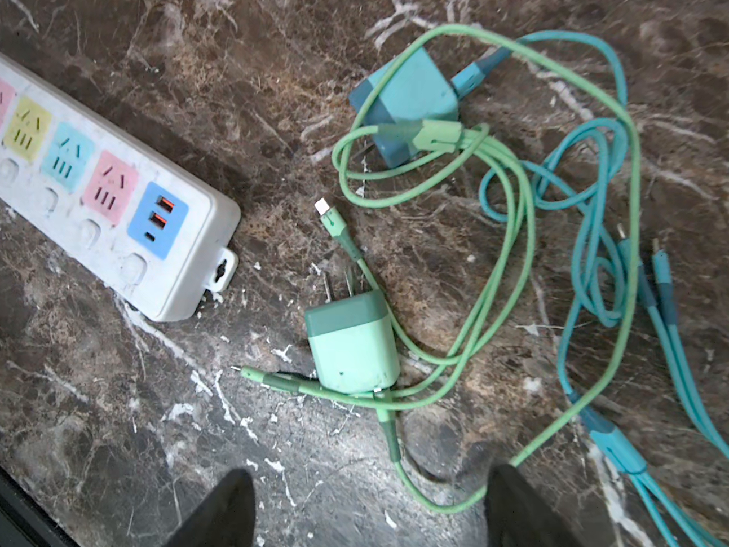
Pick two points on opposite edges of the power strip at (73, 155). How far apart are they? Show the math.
Physical size ≈ 7.9 cm
Edges: (31, 222), (98, 116)
Apparent size = sqrt((98 - 31)^2 + (222 - 116)^2) = 125 px
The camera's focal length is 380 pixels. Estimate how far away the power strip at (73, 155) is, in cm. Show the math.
Depth = focal length * physical size / apparent size = 380 * 7.9 / 125 = 24.0 cm
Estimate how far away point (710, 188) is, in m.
0.181
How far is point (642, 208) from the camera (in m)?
0.188
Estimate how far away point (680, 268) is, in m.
0.182
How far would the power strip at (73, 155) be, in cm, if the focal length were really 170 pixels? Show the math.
Depth = focal length * physical size / apparent size = 170 * 7.9 / 125 = 10.7 cm
